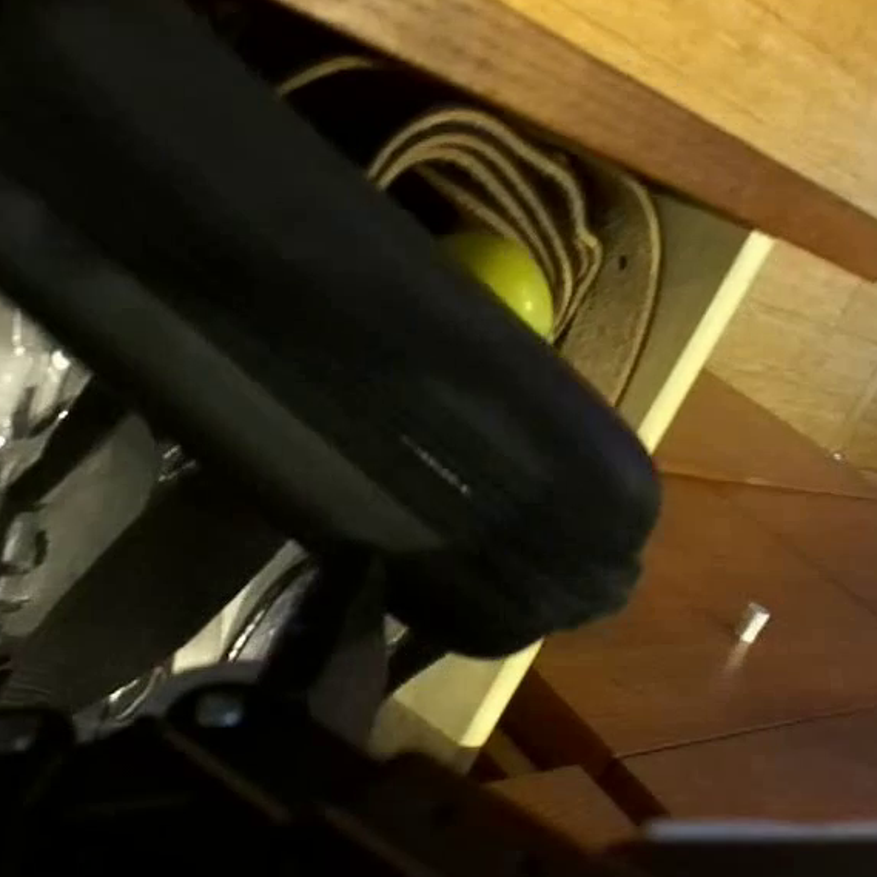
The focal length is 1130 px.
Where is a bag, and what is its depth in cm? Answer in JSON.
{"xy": [287, 290], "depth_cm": 14.0}
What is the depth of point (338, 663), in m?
0.12
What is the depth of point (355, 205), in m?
0.14
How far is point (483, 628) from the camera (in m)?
0.16
